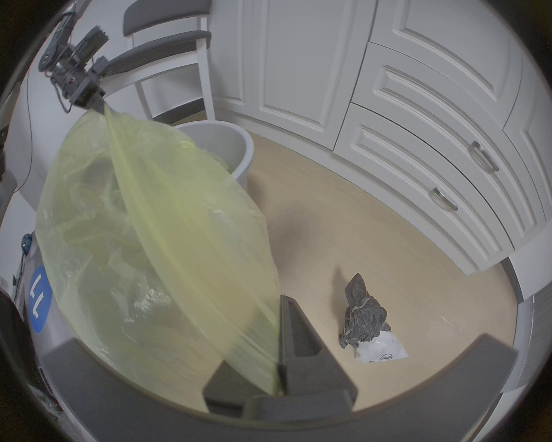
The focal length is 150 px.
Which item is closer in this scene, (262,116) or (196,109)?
(262,116)

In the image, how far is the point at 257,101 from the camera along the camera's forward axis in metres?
0.512

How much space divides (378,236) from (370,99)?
1.305ft

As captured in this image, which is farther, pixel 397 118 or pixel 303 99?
pixel 303 99

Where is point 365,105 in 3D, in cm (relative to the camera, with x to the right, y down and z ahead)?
(24.6, -32.0, 30.5)

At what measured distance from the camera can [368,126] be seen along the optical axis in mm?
341

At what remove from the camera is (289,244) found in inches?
14.65

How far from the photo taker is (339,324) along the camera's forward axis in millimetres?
274

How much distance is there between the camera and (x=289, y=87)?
0.399 meters

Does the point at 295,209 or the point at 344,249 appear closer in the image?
the point at 344,249

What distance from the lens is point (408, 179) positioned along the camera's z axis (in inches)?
13.91

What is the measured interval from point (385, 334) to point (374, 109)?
1.747 ft

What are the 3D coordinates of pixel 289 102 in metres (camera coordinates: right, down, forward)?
(0.048, -0.427, 0.443)

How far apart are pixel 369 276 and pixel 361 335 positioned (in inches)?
7.27

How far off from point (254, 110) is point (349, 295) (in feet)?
2.404

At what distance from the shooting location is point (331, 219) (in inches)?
16.70

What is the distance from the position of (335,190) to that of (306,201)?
0.128 metres

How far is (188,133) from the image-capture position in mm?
235

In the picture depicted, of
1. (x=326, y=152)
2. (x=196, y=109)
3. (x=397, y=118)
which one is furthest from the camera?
(x=196, y=109)

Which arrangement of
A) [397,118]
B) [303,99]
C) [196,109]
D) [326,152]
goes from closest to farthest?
[397,118] → [303,99] → [326,152] → [196,109]

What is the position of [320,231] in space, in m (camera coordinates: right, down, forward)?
(0.124, 0.027, 0.398)

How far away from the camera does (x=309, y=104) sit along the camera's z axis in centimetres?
40.8

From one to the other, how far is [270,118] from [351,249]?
1.887ft
